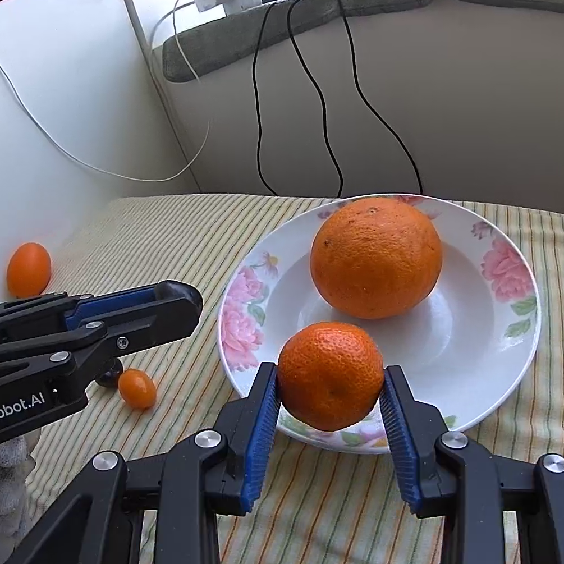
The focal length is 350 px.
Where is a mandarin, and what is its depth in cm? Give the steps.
Location: (330, 376)
Opposite edges: (278, 382), (383, 379)
Span in pixels = sqrt((383 - 278)^2 + (382 - 379)^2) = 105 px
Physical span ≈ 3.3 cm
Depth = focal length * physical span / span in pixels = 350 * 3.3 / 105 = 11.0 cm
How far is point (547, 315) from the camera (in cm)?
17.9
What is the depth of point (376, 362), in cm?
10.7
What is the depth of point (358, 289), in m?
0.164
